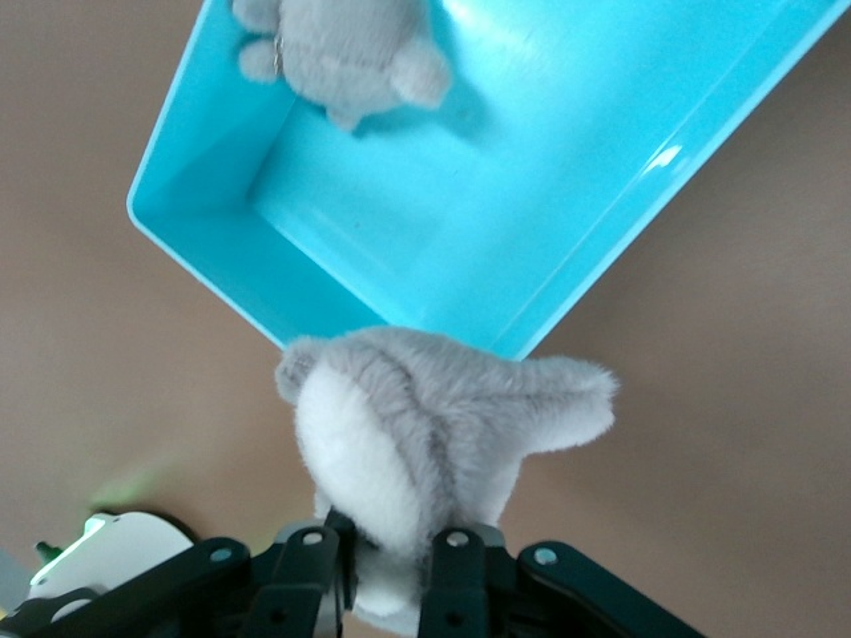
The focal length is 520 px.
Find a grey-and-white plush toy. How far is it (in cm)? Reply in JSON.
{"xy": [426, 439], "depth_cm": 12.5}
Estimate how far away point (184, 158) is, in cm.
32.0
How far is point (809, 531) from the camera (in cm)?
34.6
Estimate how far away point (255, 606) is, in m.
0.09
